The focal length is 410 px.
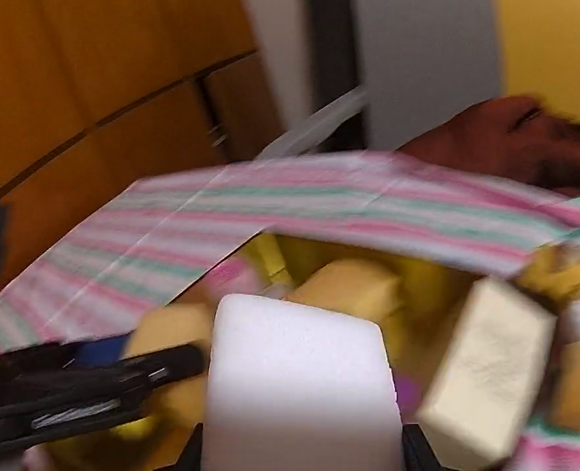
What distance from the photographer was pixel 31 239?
818mm

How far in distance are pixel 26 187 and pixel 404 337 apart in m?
0.892

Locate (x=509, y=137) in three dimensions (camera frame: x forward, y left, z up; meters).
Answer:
(0.517, -0.311, 0.157)

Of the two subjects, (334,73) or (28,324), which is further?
(334,73)

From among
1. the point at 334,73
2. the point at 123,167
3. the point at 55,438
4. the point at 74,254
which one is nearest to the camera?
the point at 55,438

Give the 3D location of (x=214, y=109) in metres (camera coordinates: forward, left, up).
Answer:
(1.276, 0.246, 0.423)

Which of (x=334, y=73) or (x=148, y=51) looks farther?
(x=334, y=73)

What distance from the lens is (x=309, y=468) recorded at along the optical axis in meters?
0.091

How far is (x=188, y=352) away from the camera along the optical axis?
0.205 meters

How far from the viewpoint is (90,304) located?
0.490 m

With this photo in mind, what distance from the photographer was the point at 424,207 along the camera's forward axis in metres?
0.433

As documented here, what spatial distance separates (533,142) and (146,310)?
550mm

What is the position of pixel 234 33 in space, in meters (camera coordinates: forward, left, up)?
(1.319, 0.198, 0.736)

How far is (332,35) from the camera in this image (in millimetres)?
1103

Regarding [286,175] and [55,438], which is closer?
[55,438]

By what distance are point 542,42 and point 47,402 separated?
3.317 ft

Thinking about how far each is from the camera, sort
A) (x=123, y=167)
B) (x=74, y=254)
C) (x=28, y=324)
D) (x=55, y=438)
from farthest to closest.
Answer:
(x=123, y=167)
(x=74, y=254)
(x=28, y=324)
(x=55, y=438)

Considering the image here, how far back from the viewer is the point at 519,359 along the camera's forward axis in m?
0.172

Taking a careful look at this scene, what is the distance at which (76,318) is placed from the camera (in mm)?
469

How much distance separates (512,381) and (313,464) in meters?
0.123

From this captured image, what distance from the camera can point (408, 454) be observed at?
0.095 m

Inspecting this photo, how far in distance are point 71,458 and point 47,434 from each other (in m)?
0.167

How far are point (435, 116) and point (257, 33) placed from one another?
2.674 ft
